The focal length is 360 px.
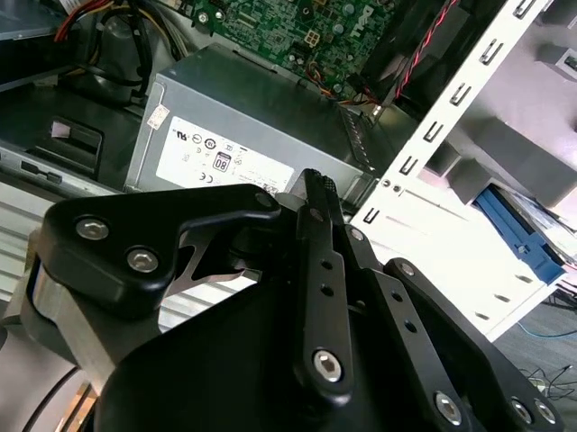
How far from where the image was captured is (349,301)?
0.103 metres

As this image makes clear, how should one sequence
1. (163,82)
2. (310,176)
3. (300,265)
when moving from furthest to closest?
(163,82) > (310,176) > (300,265)

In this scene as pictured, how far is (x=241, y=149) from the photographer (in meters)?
0.213

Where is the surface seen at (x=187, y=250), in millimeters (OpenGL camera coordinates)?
(-27, -10, -97)

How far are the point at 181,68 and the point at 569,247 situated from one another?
32.6cm

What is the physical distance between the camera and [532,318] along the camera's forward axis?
162.6 cm

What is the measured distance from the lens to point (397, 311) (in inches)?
3.39

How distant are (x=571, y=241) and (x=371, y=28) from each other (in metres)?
0.257

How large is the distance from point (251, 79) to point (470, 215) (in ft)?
0.982

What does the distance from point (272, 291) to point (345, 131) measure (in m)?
0.213

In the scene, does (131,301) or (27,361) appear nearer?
(131,301)

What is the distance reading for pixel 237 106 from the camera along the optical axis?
0.678ft

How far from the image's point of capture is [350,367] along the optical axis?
0.214ft

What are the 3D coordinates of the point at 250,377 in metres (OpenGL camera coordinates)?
(-0.007, -0.030, -0.064)

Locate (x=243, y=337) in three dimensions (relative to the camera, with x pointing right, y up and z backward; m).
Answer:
(-0.009, -0.025, -0.072)

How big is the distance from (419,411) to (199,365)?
0.130ft

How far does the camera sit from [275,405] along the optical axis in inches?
2.39

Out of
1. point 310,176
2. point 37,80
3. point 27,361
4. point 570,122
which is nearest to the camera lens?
point 310,176

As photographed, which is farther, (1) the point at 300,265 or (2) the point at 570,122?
(2) the point at 570,122

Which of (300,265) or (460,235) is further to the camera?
(460,235)

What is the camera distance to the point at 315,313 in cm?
7.4

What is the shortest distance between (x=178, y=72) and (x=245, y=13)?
0.127m

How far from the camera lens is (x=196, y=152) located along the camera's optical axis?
8.47 inches
